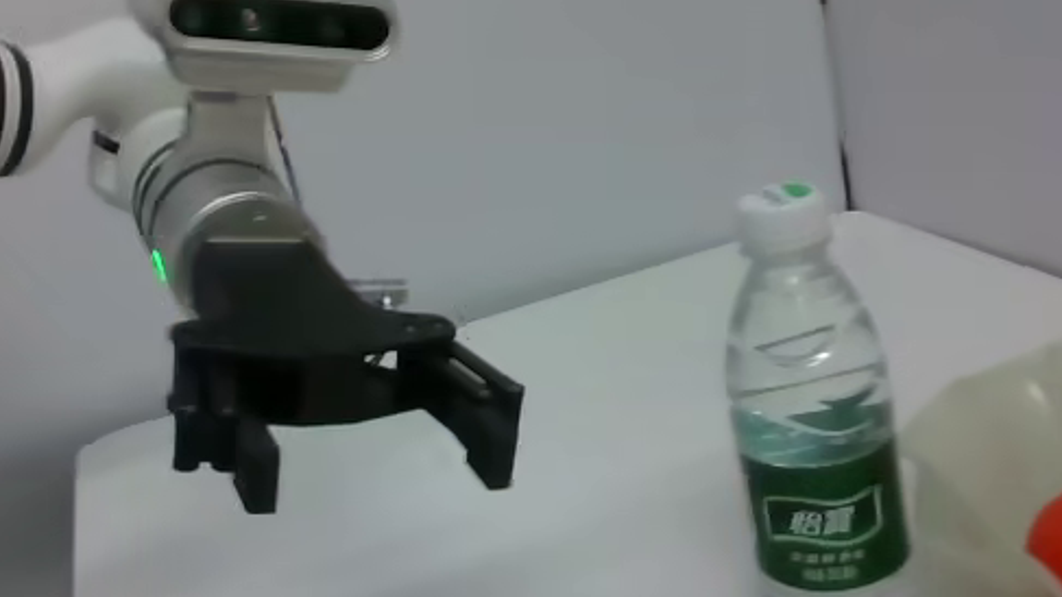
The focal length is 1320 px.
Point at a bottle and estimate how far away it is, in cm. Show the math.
Location: (807, 371)
Opposite edges: (733, 426), (890, 405)
Size in the image = √((890 - 733)² + (426 - 405)²) = 158 px
Physical size ≈ 5.7 cm
Distance from the camera = focal length × physical size / size in the image = 1320 × 5.7 / 158 = 47.6 cm
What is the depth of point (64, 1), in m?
0.821
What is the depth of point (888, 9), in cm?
89.0
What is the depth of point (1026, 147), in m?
0.801
